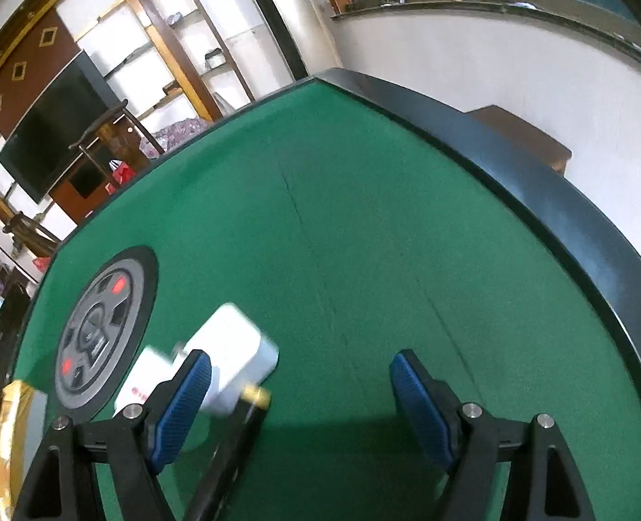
> Find a white box. Give the pixel, then the depth in cm.
column 236, row 356, 12.3 centimeters
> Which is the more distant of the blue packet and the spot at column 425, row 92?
The camera can't see the blue packet from here.
> How far away from the viewer does the spot at column 501, row 372 sit, in cm?
10.5 centimeters
> How far does the spot at column 518, row 396 lie from the point of view of this shot, in cm?
9.5 centimeters
> At what distance from the camera does the rod appear, in cm?
10.3 centimeters
